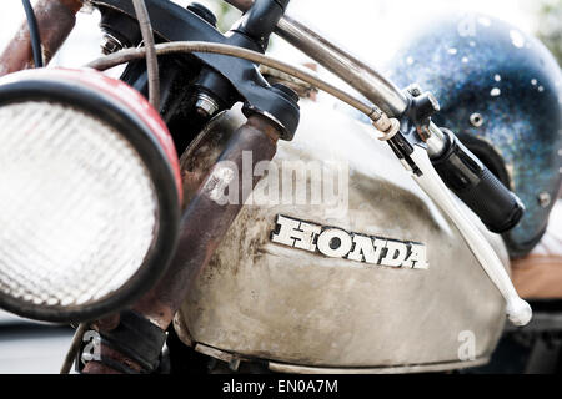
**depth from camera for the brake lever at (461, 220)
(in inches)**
about 26.5 inches

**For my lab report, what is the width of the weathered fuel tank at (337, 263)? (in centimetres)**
about 28.0 centimetres

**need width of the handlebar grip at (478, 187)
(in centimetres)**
about 3.4 centimetres

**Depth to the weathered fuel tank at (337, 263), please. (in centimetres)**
about 65.8 centimetres

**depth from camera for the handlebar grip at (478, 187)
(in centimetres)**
about 68.5 centimetres

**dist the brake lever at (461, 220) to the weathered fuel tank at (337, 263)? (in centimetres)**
about 10.9 centimetres

